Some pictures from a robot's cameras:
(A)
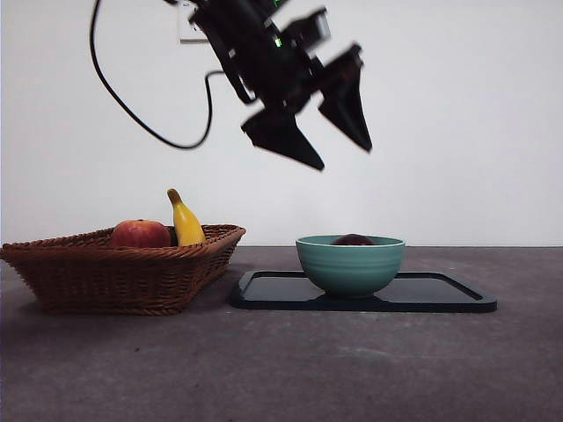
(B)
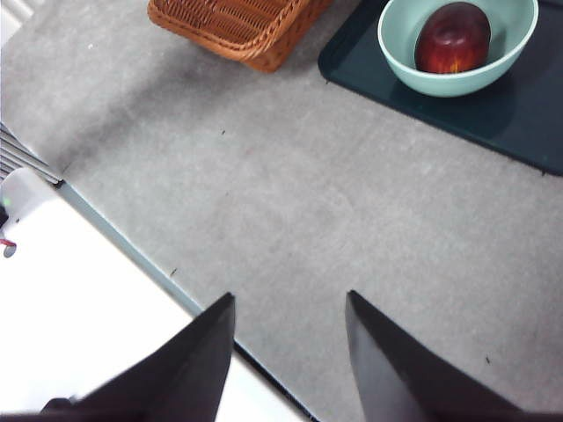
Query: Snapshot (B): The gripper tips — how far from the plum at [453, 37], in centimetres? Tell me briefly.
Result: Distance from the fingertips to the plum at [453, 37]: 28.1 cm.
